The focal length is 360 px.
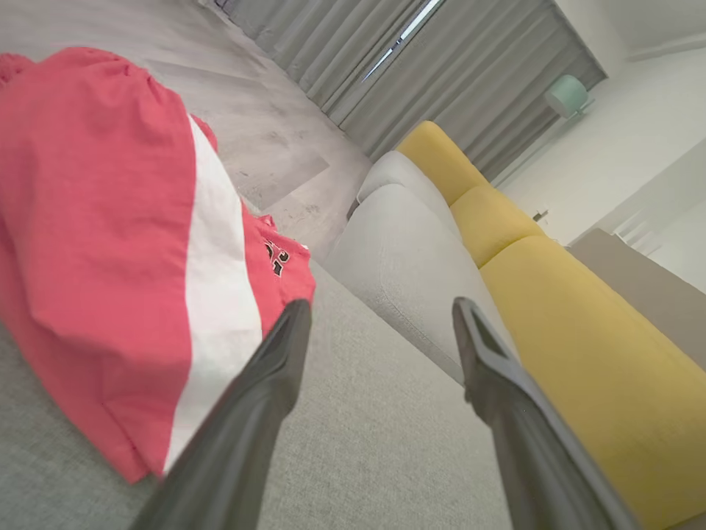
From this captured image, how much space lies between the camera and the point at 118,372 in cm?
15.4

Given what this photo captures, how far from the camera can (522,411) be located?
0.225ft

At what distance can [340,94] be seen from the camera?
3.428 meters

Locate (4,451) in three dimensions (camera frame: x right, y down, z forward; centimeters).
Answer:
(-13.3, 7.1, 13.7)

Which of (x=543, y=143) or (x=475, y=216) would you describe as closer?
(x=475, y=216)

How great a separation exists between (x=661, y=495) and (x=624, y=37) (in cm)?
372.2

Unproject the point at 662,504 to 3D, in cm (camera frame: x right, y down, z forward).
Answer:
(66.6, 51.7, 67.6)

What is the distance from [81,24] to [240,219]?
5.050 feet

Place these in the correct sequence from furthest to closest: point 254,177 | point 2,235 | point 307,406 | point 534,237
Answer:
point 534,237 > point 254,177 > point 307,406 > point 2,235

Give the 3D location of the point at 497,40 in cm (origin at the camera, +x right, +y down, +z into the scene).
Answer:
(127.8, -198.2, 313.0)

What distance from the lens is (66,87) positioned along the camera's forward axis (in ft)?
0.609

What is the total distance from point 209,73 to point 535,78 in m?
2.825

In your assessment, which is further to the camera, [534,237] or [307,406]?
[534,237]

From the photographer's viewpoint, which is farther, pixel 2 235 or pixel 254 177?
pixel 254 177

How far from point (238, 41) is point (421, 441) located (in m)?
3.298

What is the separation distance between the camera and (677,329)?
1052mm

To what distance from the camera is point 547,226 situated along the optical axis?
2119 millimetres

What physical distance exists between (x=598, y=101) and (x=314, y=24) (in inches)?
99.59

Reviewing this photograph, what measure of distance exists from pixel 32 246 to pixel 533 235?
1.783 m

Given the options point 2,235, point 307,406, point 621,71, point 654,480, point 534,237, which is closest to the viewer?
point 2,235

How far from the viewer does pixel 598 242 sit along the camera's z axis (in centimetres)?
166.2

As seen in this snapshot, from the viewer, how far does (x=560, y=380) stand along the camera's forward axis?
2.888ft

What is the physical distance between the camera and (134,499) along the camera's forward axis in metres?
0.152
